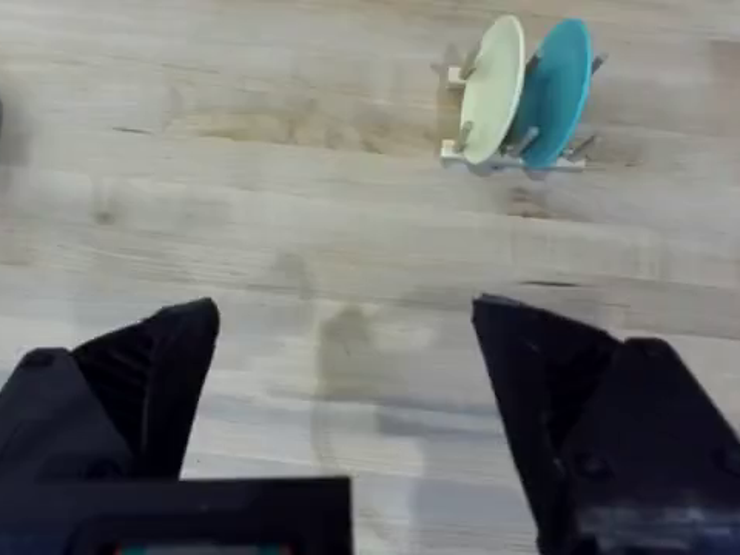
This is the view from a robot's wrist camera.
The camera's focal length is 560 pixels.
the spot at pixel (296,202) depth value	0.508 metres
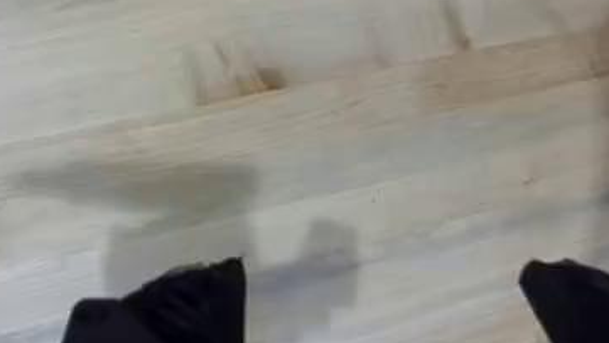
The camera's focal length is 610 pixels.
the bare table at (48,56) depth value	0.458 metres
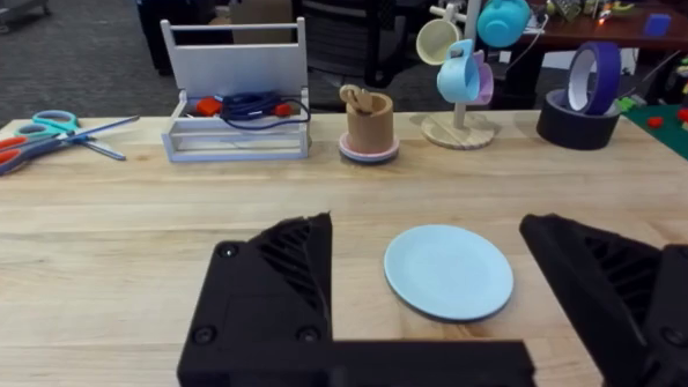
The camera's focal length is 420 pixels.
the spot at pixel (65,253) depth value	0.414 metres
